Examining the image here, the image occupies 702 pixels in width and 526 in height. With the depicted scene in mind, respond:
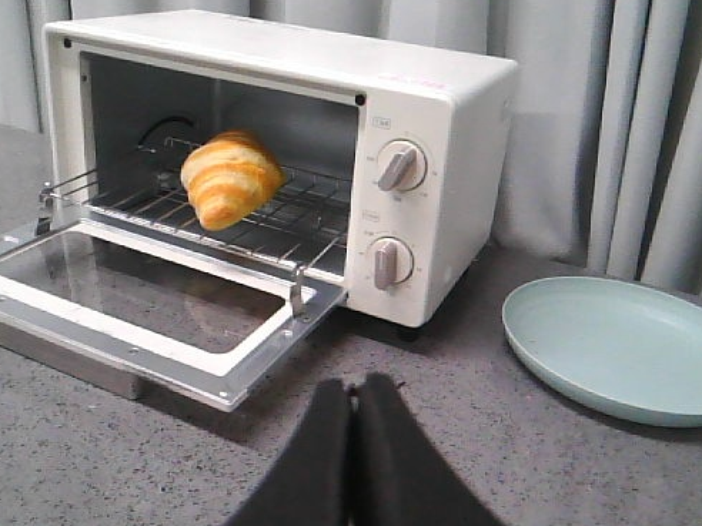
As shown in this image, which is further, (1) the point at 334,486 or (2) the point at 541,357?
(2) the point at 541,357

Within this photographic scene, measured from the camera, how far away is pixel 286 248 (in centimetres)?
62.5

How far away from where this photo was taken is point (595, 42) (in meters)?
0.67

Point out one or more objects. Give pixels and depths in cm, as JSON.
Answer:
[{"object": "oven", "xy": [450, 129], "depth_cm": 47.1}, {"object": "plate", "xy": [632, 348], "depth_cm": 59.1}]

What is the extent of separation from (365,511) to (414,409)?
41.4cm

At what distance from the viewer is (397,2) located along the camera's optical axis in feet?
2.37

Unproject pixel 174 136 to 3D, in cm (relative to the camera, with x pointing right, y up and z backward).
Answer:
(-18.2, 13.1, -72.1)

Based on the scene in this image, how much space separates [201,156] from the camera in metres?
0.57

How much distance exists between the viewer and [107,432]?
44.8cm

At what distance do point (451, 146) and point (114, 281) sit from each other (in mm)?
316

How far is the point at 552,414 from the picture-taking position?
1.674 feet

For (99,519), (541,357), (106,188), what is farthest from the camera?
(106,188)

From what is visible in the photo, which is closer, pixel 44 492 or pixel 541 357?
pixel 44 492

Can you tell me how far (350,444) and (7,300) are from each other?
482 millimetres

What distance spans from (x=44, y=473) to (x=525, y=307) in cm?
39.4

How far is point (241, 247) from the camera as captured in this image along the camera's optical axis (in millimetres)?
605

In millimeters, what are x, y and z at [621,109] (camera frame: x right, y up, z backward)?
(260, 148, -675)

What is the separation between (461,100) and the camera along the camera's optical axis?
478 millimetres
